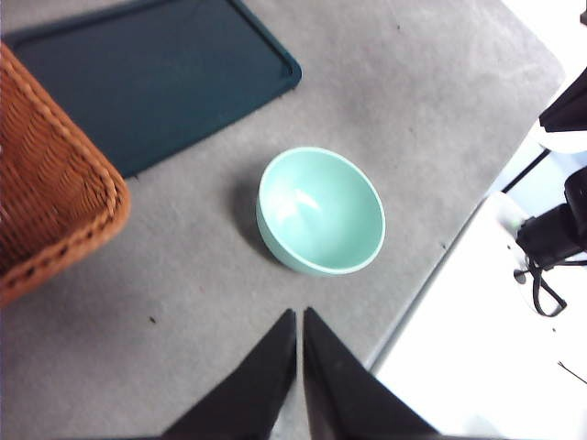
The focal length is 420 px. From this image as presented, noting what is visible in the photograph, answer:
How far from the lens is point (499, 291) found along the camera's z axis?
1.587ft

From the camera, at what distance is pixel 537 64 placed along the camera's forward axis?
0.787 meters

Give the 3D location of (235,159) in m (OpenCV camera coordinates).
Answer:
(-0.065, -0.061, 0.412)

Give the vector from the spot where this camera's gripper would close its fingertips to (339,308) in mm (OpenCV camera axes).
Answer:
(36, 53, 266)

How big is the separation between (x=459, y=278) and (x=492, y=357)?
0.087 m

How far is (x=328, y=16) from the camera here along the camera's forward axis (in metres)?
0.579

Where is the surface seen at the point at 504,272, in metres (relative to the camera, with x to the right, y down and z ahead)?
(0.244, 0.062, 0.501)

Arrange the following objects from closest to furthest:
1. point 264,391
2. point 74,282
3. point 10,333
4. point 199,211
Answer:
point 264,391 < point 10,333 < point 74,282 < point 199,211

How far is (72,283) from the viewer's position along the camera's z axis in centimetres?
30.5

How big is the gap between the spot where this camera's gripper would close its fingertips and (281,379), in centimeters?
3.8

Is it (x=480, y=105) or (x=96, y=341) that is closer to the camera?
(x=96, y=341)

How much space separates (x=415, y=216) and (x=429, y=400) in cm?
19.6

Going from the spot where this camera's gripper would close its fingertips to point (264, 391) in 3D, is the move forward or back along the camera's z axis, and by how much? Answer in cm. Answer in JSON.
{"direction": "back", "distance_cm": 4.5}

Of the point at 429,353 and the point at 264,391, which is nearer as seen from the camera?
the point at 264,391

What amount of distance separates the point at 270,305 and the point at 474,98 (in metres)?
0.484

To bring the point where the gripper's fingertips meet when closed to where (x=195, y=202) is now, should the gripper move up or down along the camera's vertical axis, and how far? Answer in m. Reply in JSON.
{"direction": "up", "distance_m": 0.046}

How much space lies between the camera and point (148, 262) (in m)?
0.333

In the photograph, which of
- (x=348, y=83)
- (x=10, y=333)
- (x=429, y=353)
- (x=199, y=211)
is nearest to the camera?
(x=10, y=333)

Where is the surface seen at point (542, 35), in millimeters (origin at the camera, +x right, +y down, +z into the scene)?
(497, -382, 858)

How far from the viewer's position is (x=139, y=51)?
0.415 m

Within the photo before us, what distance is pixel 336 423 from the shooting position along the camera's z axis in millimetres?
71

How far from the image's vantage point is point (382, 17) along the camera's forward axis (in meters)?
0.633

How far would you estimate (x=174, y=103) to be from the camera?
406mm

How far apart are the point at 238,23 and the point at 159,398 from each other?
1.339ft

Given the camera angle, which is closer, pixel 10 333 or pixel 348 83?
pixel 10 333

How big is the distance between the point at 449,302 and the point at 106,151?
0.367m

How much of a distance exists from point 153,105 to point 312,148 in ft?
0.509
